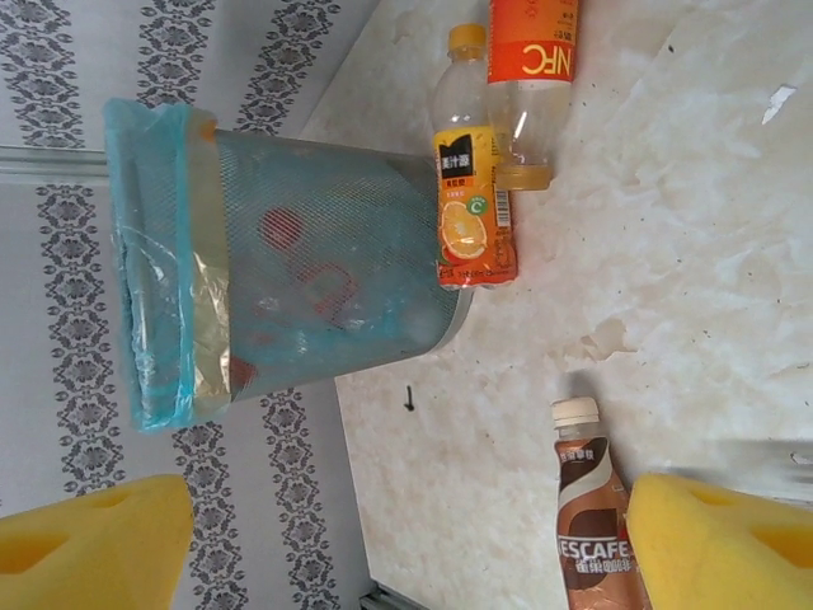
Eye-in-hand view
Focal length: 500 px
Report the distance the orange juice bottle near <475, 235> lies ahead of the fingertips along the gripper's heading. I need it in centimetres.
30.6 centimetres forward.
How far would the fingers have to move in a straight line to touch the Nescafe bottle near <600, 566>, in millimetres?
I estimate 278 millimetres.
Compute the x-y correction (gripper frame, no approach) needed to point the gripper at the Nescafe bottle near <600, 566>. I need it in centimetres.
It's 12.1 centimetres right and 20.7 centimetres down.
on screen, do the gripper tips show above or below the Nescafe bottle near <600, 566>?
The gripper tips appear above the Nescafe bottle near <600, 566> in the photo.
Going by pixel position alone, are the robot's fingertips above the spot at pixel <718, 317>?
No.
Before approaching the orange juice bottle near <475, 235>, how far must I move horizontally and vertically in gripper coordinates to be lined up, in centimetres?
You'd move 5.4 centimetres right and 4.4 centimetres down.
